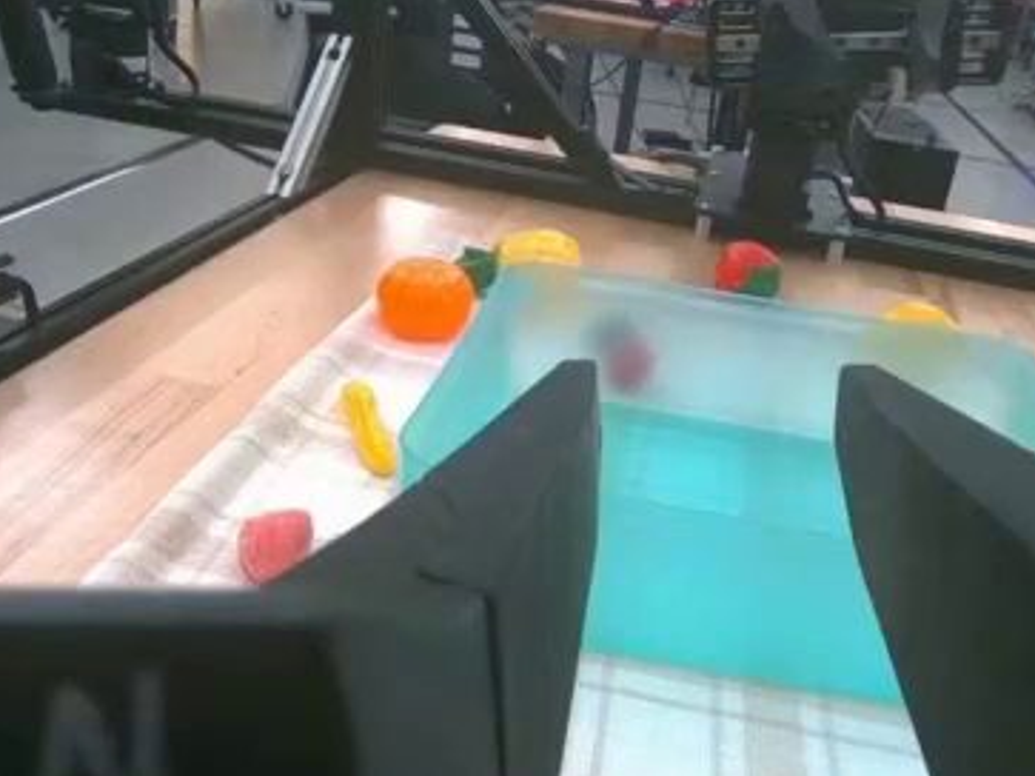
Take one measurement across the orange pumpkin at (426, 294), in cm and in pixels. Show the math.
Physical size ≈ 4.5 cm
Opposite edges: (426, 258), (426, 340)
Size in pixels = 340 - 258 = 82 px
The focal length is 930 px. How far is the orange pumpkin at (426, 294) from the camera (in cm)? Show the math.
Depth = focal length * physical size / size in pixels = 930 * 4.5 / 82 = 51.0 cm
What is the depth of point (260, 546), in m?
0.317
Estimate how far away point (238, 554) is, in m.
0.328
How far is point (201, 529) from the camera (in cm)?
33.7
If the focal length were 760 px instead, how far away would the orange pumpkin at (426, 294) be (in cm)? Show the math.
Depth = focal length * physical size / size in pixels = 760 * 4.5 / 82 = 41.7 cm
